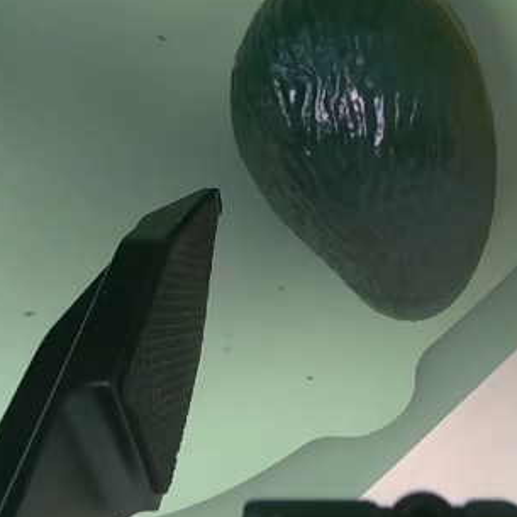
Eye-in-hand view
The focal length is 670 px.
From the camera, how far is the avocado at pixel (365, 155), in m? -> 0.141 m
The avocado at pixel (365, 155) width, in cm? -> 7.9 cm
